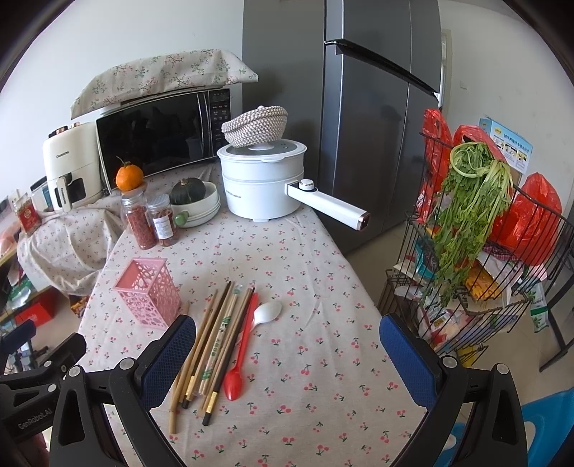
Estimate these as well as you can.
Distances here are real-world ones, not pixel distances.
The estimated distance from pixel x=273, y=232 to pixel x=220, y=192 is 311 mm.
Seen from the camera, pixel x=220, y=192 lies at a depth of 722 mm.
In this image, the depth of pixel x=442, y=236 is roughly 250 mm.
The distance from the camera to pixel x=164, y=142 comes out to 548 mm.
